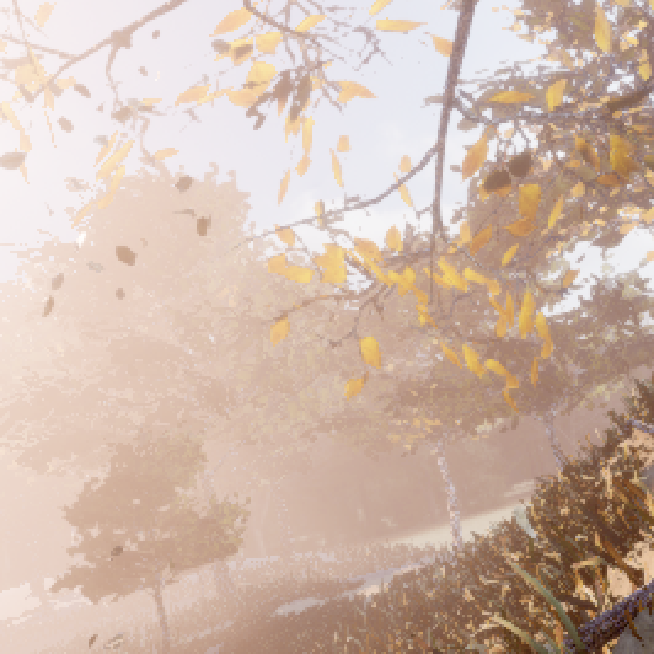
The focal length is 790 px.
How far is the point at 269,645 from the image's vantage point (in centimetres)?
2990

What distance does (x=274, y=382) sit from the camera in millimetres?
46318

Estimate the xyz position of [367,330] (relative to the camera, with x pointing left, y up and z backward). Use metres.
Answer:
(-3.16, -0.03, -53.64)

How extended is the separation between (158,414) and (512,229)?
30.6 meters

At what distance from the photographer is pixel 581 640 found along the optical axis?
4.94 meters

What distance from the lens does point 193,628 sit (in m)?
45.8

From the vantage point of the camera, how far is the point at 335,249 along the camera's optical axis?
17.1 m

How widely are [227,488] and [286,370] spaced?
2767 centimetres

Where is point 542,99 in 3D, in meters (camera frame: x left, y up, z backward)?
(-8.41, 8.90, -28.89)

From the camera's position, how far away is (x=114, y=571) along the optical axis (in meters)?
33.5

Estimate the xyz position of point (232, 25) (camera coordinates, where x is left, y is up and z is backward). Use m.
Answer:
(1.72, 5.92, -15.52)

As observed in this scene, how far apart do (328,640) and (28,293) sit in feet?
219

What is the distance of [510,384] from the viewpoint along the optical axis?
60.7 feet

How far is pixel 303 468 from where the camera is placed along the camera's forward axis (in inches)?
2907

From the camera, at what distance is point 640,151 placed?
84.0 feet

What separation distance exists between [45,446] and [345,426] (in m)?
17.8
